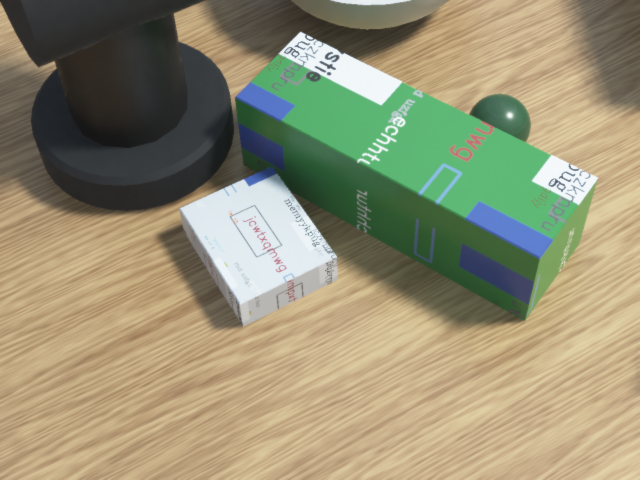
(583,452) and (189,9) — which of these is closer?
(583,452)

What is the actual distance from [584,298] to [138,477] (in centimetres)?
29.2

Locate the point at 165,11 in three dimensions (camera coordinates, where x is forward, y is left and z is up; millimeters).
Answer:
(649, 89, 132)

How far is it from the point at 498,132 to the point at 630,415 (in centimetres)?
18.6

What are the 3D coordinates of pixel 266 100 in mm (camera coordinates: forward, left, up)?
(708, 34, 88)

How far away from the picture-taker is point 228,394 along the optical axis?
26.25 inches

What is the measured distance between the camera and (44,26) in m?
0.606

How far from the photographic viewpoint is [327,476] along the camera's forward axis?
2.084 feet

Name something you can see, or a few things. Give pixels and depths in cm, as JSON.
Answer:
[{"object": "box", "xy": [259, 245], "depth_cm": 69.5}]

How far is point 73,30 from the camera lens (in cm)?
61.9

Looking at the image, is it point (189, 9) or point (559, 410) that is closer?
point (559, 410)

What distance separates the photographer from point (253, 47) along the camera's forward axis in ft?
2.732

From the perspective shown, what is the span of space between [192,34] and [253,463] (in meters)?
0.352

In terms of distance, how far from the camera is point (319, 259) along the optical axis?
27.09 inches

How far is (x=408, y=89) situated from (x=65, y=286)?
0.826ft

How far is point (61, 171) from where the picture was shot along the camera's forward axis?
2.398 feet

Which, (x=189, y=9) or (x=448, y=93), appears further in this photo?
(x=189, y=9)

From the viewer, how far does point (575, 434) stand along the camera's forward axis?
646 millimetres
